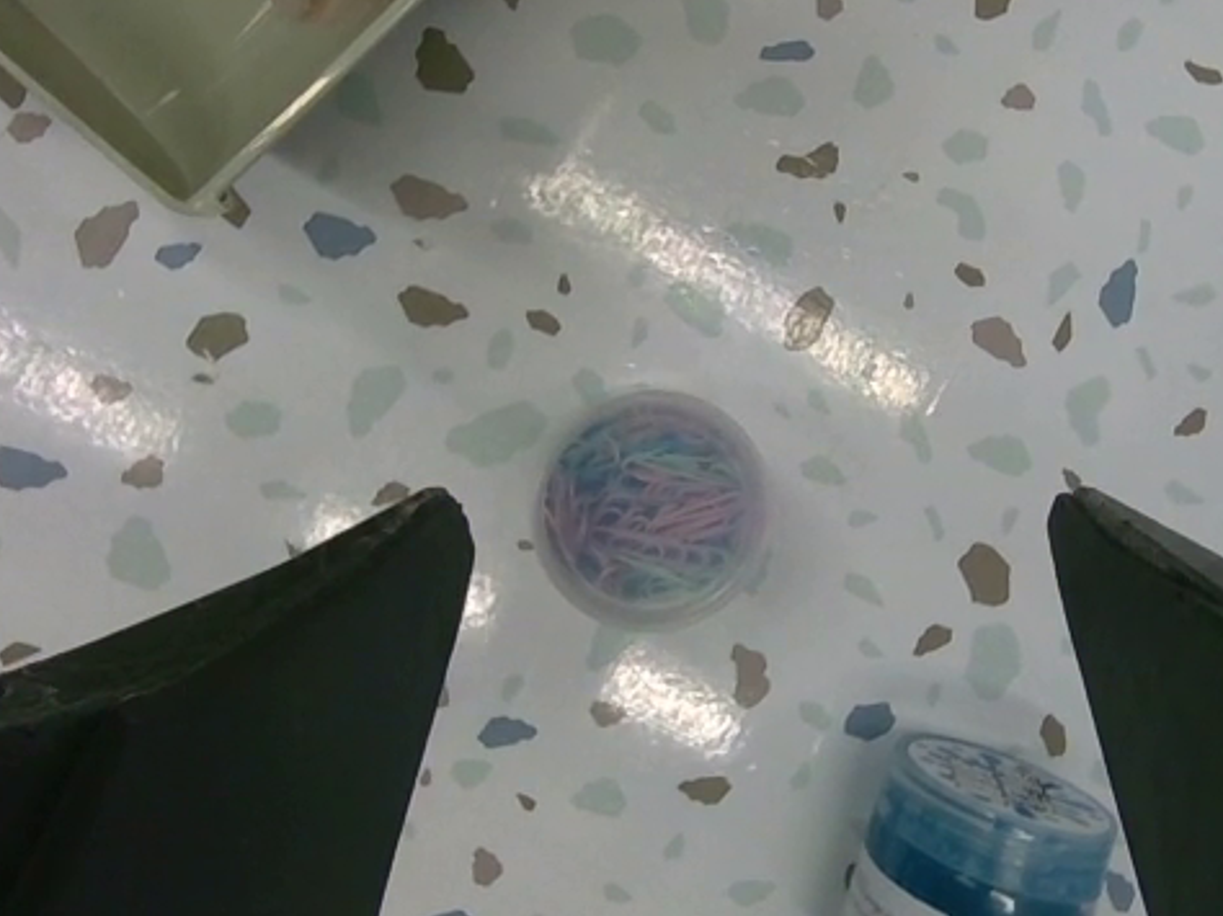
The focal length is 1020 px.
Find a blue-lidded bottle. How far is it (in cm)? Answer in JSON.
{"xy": [979, 878], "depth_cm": 25.7}
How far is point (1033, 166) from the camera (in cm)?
31.9
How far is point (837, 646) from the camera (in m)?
0.311
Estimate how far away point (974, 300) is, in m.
0.316
